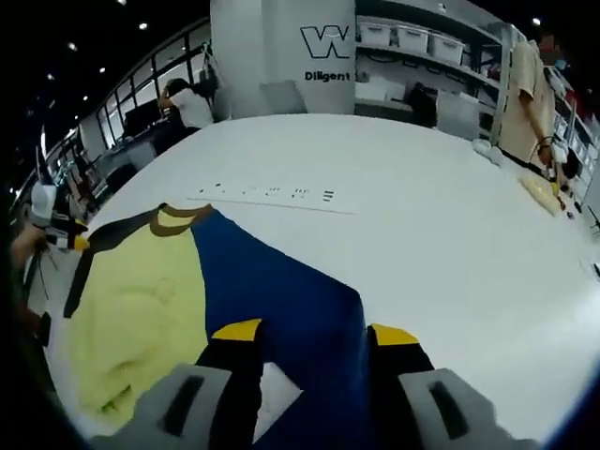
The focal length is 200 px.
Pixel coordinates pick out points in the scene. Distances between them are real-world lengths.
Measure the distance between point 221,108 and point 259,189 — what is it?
6.091 ft

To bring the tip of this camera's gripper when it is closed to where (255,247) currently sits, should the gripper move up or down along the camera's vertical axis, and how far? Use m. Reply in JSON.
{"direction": "up", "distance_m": 0.042}

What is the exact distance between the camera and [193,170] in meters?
0.40

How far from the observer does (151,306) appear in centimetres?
15.8

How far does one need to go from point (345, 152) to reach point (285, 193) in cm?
18.9

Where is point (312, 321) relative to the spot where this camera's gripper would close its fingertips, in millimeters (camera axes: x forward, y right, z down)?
(23, -10, 15)

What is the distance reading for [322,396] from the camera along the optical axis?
4.25 inches

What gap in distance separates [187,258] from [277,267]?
0.12m

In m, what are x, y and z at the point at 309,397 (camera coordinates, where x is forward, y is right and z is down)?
(0.109, -0.001, 0.120)

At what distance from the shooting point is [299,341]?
0.460 feet

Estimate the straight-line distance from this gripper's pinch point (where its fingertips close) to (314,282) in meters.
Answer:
0.05

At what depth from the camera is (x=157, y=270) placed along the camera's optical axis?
7.57 inches

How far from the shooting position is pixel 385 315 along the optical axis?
0.16m

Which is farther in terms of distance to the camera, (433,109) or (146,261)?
(433,109)

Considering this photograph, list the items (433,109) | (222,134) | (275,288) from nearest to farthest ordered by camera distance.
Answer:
(275,288)
(222,134)
(433,109)

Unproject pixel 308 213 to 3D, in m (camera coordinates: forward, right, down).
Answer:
(0.256, -0.003, -0.028)

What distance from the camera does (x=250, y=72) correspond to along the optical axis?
1.52 m

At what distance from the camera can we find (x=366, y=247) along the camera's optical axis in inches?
8.36

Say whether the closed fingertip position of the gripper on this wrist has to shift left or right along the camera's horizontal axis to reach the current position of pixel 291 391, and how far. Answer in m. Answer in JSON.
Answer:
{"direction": "left", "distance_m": 0.027}

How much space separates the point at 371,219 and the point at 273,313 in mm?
163

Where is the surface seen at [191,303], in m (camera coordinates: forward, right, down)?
(0.163, -0.119, 0.068)

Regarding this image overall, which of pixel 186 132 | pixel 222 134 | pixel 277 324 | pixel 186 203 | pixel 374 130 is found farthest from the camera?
pixel 186 132

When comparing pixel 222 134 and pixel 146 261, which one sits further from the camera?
pixel 222 134

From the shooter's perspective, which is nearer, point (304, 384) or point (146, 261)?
point (304, 384)

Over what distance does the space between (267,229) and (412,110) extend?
1820 mm

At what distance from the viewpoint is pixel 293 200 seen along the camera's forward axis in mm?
278

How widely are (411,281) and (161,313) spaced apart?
26.2 cm
